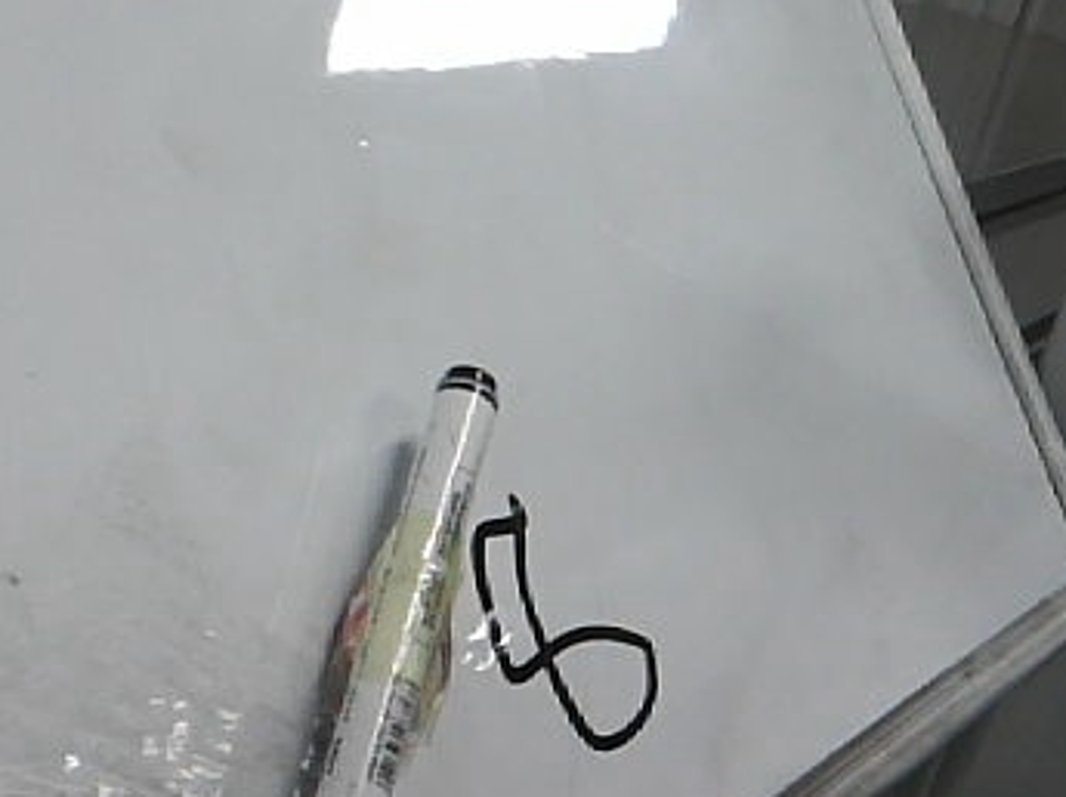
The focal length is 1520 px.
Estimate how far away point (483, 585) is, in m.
0.378
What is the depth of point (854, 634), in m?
0.494
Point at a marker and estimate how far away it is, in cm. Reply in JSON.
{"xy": [412, 582], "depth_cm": 33.1}
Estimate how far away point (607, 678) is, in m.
0.402
